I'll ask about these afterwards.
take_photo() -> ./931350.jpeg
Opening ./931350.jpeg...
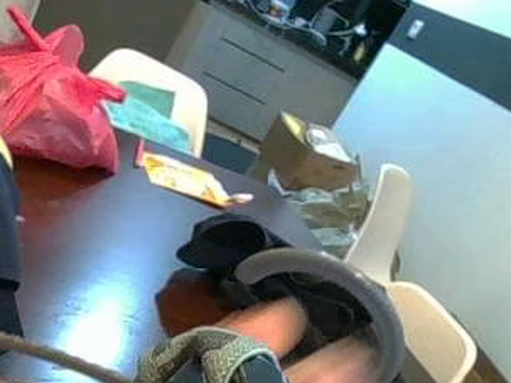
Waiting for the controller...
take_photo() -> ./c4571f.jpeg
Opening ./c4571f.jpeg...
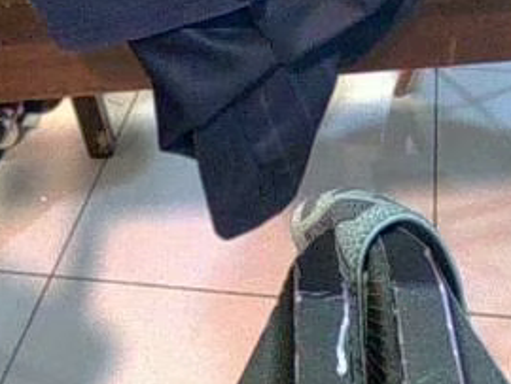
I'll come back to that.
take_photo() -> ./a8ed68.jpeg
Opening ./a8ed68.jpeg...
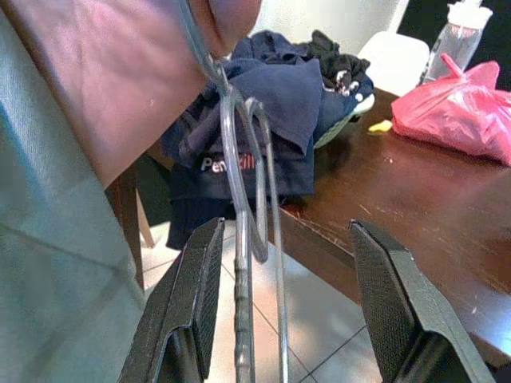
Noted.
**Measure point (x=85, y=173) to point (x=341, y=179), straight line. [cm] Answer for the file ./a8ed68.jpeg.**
36.3 centimetres

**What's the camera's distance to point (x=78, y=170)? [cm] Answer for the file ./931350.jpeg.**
84.0 centimetres

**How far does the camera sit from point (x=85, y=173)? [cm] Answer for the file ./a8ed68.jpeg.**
13.0 centimetres

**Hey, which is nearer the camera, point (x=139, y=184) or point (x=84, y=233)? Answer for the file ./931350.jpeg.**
point (x=84, y=233)

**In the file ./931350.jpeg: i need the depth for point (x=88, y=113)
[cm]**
79.6 centimetres

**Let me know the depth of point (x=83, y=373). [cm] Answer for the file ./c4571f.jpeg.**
96.5 centimetres

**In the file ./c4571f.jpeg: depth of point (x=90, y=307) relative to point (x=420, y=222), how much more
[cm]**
92.8 centimetres

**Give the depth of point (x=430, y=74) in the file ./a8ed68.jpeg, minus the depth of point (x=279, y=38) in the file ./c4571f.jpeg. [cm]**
28.9 centimetres

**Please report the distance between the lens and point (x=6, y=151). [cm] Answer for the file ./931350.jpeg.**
55.9 centimetres

